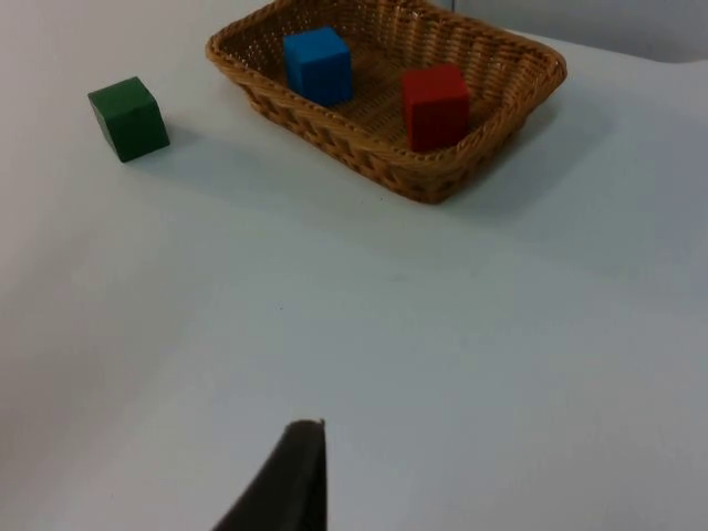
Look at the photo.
> Would you say the green cube at (126, 110) is wider than 3 centimeters?
yes
